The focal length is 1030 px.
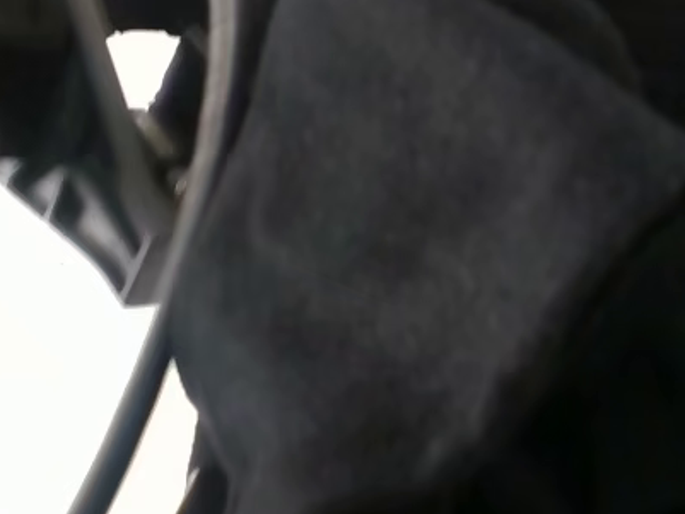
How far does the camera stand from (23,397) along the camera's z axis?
0.51 metres

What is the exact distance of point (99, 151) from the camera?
18.8 centimetres

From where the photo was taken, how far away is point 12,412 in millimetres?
523

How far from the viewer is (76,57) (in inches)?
7.36

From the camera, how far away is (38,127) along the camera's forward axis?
194 millimetres

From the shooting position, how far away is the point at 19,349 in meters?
0.51
